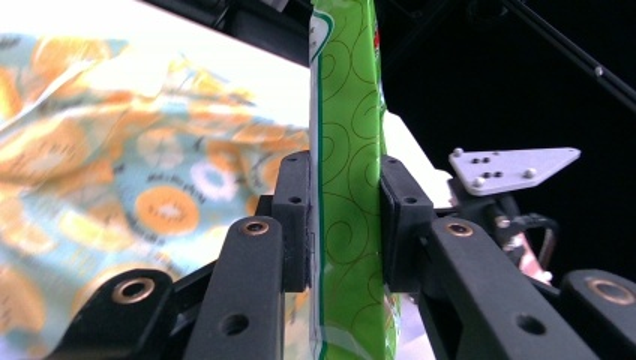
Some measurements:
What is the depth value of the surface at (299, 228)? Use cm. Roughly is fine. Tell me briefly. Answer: The depth of the surface at (299, 228) is 8 cm.
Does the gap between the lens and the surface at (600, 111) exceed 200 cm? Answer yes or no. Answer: No.
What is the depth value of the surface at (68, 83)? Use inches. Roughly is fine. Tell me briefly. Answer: Looking through the camera, the surface at (68, 83) is about 10 in away.
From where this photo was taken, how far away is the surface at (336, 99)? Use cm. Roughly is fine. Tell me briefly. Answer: Along the camera's viewing axis, the surface at (336, 99) is 10 cm out.
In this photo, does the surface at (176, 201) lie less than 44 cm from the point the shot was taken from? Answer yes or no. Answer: Yes.
